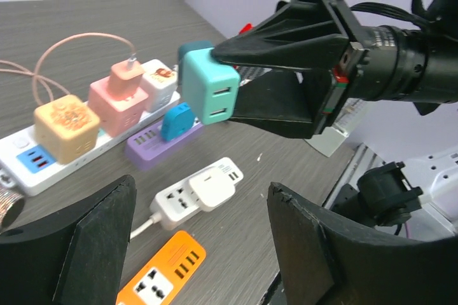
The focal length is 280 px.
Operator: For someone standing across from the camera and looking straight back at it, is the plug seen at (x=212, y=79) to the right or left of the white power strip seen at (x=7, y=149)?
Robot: Left
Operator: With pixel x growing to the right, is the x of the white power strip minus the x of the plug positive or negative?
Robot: Negative
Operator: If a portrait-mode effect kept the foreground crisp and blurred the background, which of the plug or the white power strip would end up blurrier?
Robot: The white power strip
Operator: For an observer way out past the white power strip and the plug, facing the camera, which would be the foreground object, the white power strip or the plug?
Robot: The white power strip
